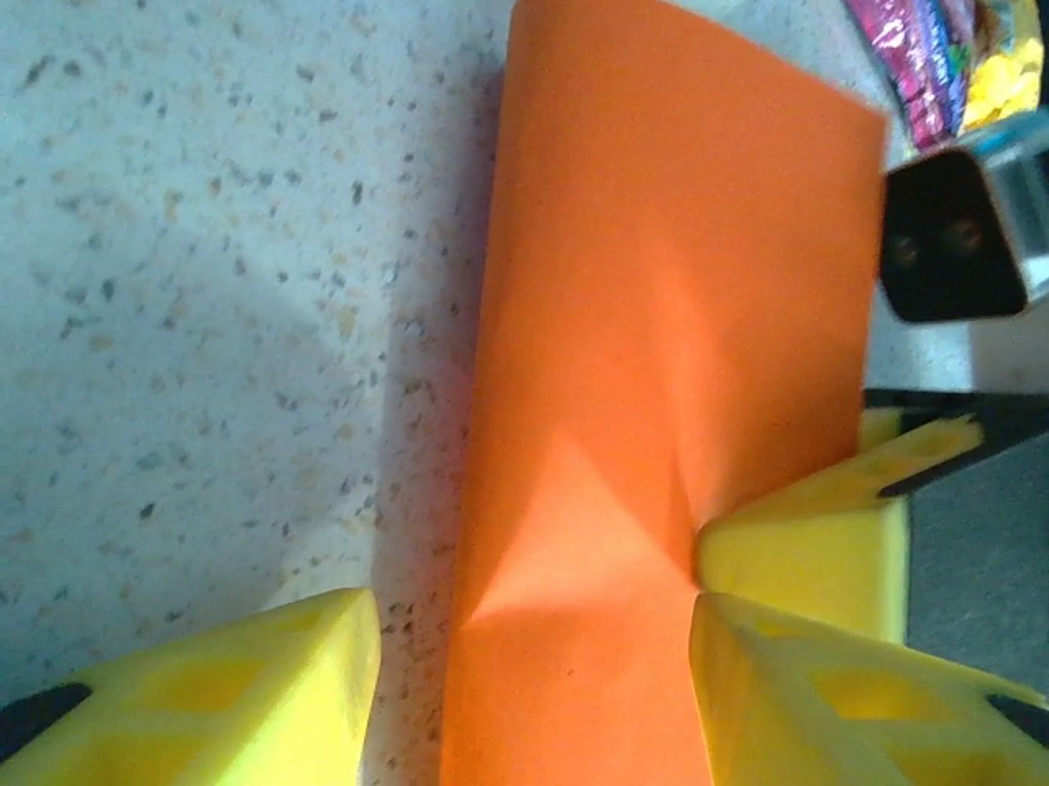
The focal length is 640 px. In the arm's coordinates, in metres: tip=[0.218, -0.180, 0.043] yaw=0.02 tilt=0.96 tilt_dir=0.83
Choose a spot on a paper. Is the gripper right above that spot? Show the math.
Paper: pixel (656, 311)
Where the gripper would land: (404, 599)
Gap right in the image ≈ 0.034 m
Gap up in the image ≈ 0.055 m
Image right, in the arm's axes = (cos(yaw), sin(yaw)) = (cos(0.02), sin(0.02)) = (1.000, 0.020)
Image up, in the arm's axes = (-sin(yaw), cos(yaw)) = (-0.020, 1.000)
Move = gap right × image right + gap up × image up = 0.034 × (1.000, 0.020) + 0.055 × (-0.020, 1.000) = (0.033, 0.056) m
Target = tip + move = (0.218, -0.180) + (0.033, 0.056) = (0.251, -0.124) m
Distance to move = √(0.033² + 0.056²) = 0.065 m
Lined up (within 0.02 m)? 0.065 ≥ 0.02, so no
